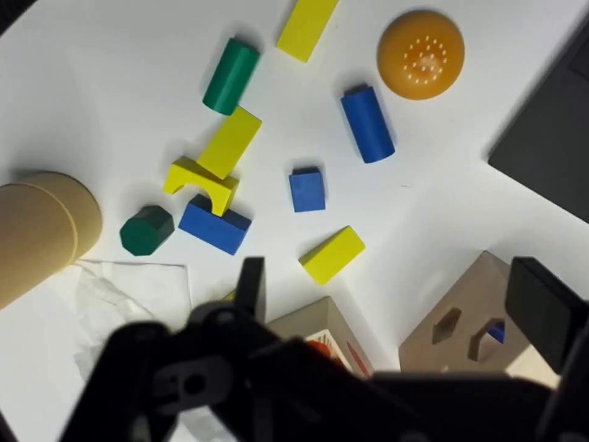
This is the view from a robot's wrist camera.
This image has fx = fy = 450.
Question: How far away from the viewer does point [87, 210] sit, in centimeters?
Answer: 45.6 centimeters

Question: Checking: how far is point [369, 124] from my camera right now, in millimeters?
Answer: 392 millimeters

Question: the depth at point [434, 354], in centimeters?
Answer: 41.4 centimeters

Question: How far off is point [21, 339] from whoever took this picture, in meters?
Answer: 0.545 meters

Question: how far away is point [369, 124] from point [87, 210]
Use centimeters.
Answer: 29.0 centimeters

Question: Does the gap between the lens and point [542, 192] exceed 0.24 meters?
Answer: yes

